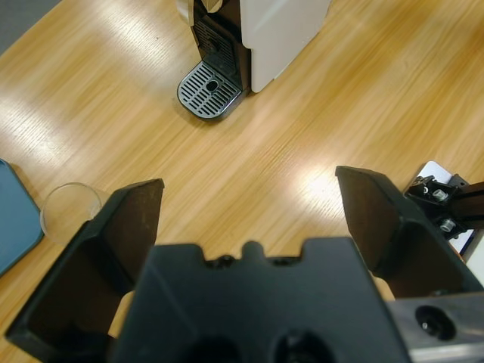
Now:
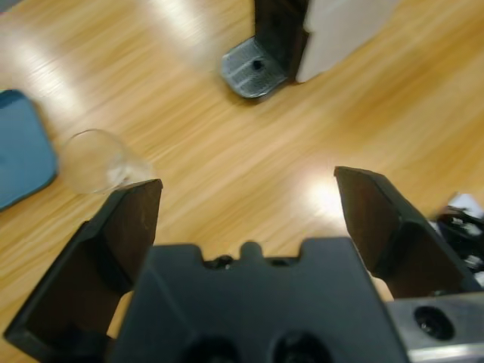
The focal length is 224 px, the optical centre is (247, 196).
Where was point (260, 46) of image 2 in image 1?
[210, 68]
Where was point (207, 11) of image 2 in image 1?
[156, 45]
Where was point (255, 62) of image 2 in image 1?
[208, 84]
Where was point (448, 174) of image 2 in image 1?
[413, 147]
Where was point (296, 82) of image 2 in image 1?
[252, 93]
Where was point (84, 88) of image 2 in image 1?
[55, 142]
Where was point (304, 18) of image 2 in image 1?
[241, 37]
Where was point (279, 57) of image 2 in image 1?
[229, 75]
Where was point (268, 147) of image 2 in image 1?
[239, 160]
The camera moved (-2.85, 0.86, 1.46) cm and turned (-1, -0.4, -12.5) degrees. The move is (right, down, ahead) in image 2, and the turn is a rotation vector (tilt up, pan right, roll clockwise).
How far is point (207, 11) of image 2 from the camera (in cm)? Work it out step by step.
Same point in image 1: (156, 45)
Lens distortion: small
With the camera's turn undone = (156, 45) rotated by (1, 0.4, 12.5) degrees = (192, 23)
Parallax in x = 192 - 207 = -15 px
Pixels from centre = 192 - 247 = -55 px
Depth = (focal length · move right - pixels from centre · move ahead) / parallax = (224 · (-2.85) - (-55) · 1.46) / (-15) = (-638.4 - (-80.3)) / (-15) = -558.1 / (-15) = 37.2 cm
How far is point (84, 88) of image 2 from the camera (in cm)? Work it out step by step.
Same point in image 1: (55, 142)
Lens distortion: small
With the camera's turn undone = (55, 142) rotated by (1, 0.4, 12.5) degrees = (73, 98)
Parallax in x = 73 - 84 = -11 px
Pixels from centre = 73 - 247 = -174 px
Depth = (focal length · move right - pixels from centre · move ahead) / parallax = (224 · (-2.85) - (-174) · 1.46) / (-11) = (-638.4 - (-254.04)) / (-11) = -384.36 / (-11) = 34.9 cm
